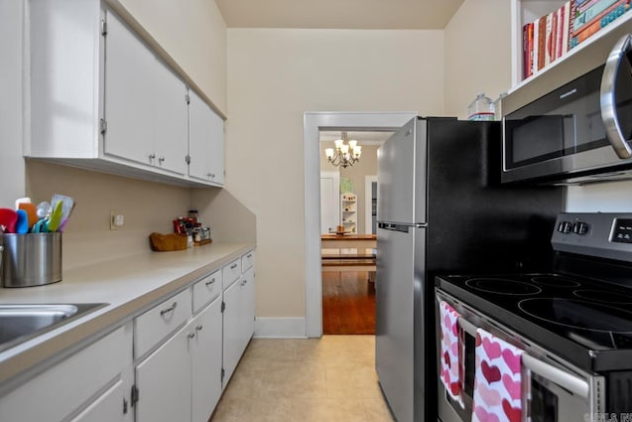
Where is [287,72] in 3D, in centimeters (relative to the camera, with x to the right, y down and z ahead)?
(-27, -129, 293)

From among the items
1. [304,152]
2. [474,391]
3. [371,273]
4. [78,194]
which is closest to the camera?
[474,391]

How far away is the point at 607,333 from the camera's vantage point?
71 cm

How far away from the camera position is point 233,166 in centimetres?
293

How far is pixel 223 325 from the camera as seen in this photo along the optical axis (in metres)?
1.89

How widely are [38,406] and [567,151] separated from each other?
156 cm

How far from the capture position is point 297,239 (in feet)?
9.66

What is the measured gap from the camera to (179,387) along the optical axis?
51.2 inches

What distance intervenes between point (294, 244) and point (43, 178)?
1929 mm

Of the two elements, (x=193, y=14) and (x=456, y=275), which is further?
(x=193, y=14)

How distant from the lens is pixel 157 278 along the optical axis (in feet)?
4.15

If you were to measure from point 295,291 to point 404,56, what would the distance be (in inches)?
95.6

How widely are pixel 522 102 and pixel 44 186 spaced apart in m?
2.02

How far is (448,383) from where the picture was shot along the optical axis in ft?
3.81

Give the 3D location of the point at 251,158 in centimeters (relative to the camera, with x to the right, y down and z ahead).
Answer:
(-60, -49, 293)

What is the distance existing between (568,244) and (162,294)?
5.28 ft

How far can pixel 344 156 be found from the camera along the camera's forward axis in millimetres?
5101

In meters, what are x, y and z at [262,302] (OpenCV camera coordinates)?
(-0.50, 0.85, 2.93)

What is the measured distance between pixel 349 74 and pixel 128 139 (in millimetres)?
2136

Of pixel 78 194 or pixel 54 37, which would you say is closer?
pixel 54 37

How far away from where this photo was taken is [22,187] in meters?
1.23

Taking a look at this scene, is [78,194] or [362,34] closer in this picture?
[78,194]

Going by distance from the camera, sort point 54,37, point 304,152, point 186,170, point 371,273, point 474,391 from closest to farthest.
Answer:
point 474,391, point 54,37, point 186,170, point 304,152, point 371,273
